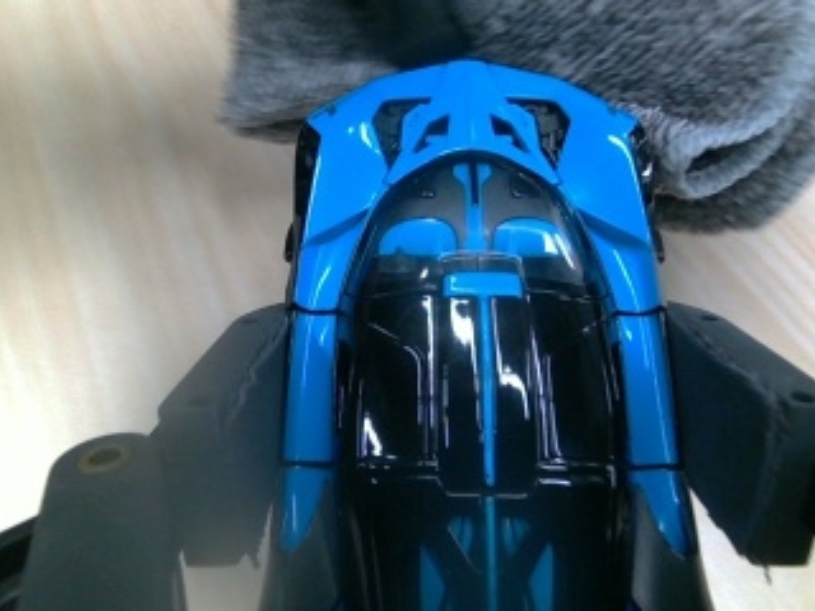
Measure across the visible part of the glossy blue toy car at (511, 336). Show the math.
Actual size ≈ 5.3 cm
Endpoints: (291, 336), (660, 336)
Size in pixels = 660 − 291 = 369 px
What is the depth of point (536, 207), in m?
0.087
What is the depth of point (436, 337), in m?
0.078
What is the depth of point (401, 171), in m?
0.089
